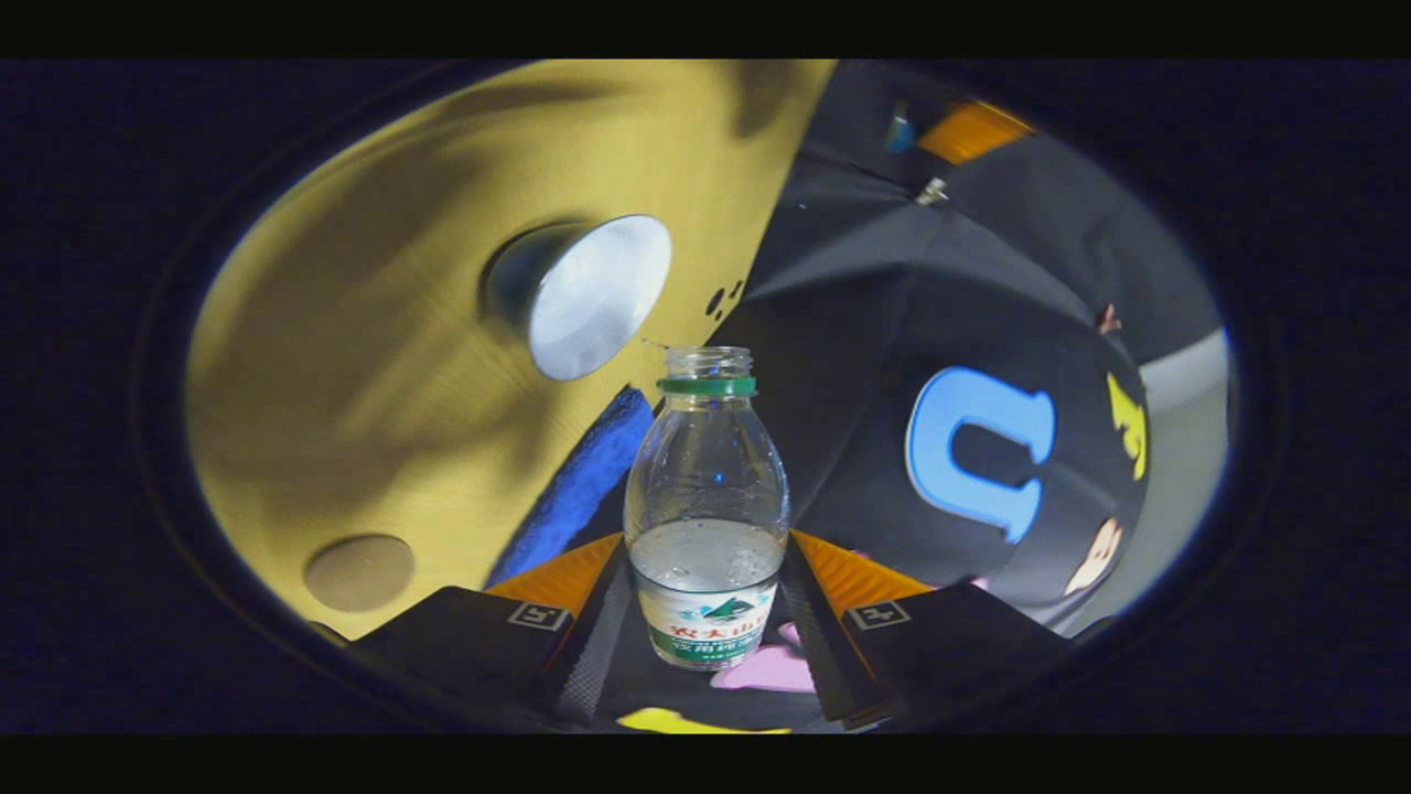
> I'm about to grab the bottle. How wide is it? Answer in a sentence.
The bottle is approximately 5.8 cm in width.
